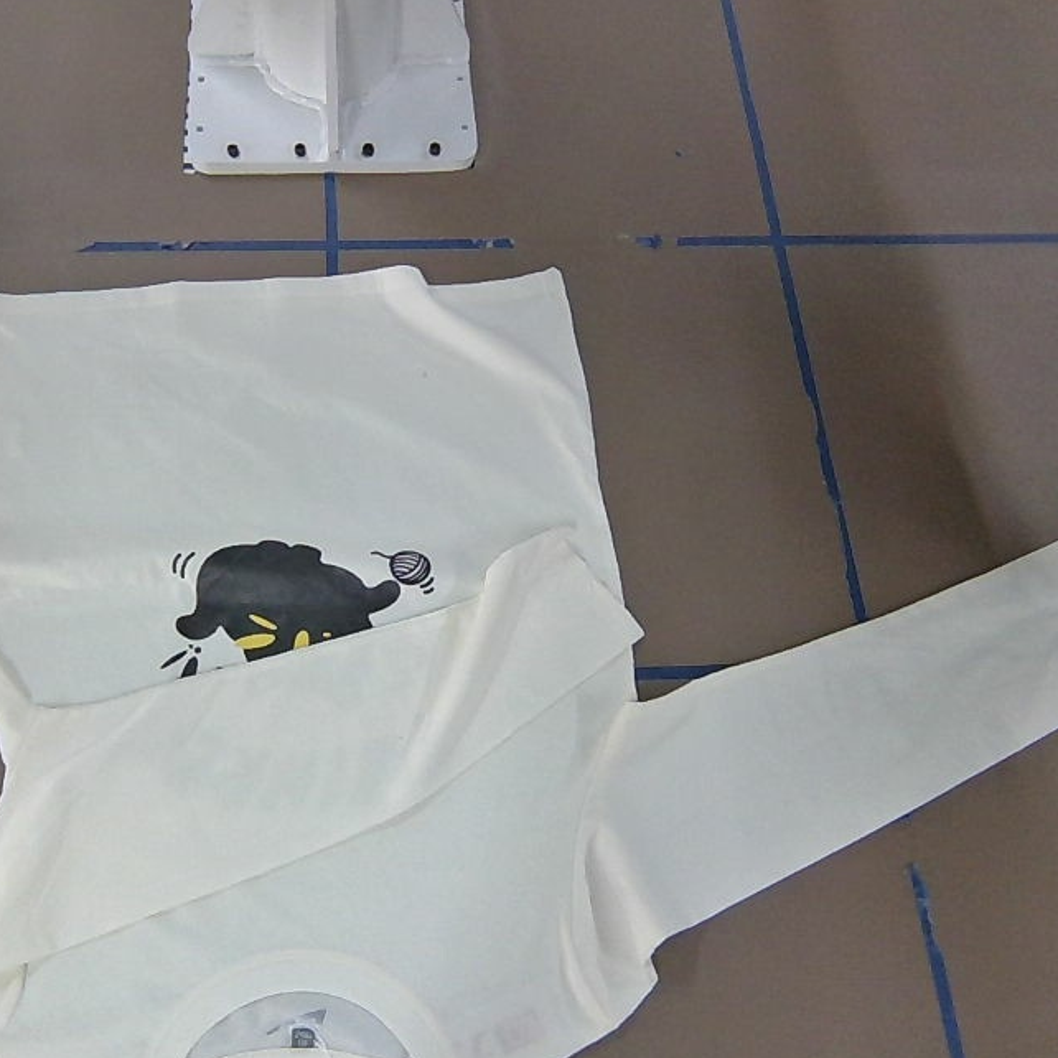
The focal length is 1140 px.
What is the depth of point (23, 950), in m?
0.738
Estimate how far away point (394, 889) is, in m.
0.776
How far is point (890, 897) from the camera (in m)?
0.786
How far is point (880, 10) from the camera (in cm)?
114.8
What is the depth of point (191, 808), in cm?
78.5
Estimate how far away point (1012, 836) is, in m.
0.811
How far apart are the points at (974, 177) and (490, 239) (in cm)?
46.6
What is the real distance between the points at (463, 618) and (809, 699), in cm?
26.3
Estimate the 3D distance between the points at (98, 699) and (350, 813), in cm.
20.0
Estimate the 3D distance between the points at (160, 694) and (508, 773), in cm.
25.4
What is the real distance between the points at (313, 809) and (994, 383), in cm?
67.5
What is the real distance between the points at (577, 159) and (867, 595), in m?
0.479
